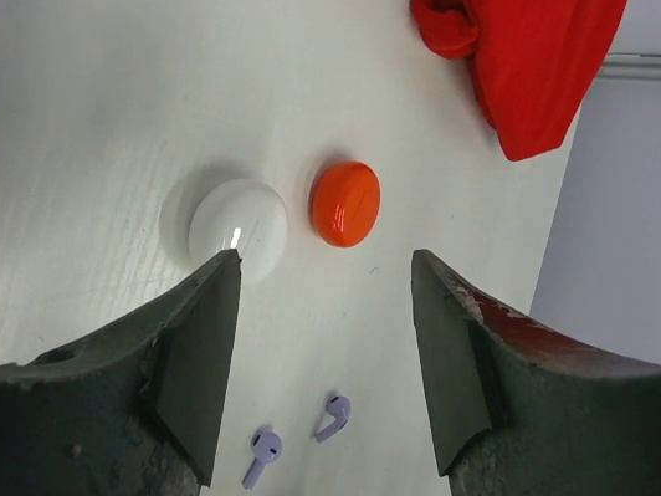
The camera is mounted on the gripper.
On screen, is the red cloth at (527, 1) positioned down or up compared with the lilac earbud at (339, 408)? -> up
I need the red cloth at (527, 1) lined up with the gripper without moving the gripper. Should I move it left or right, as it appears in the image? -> left
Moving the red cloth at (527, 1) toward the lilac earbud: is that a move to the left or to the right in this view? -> left
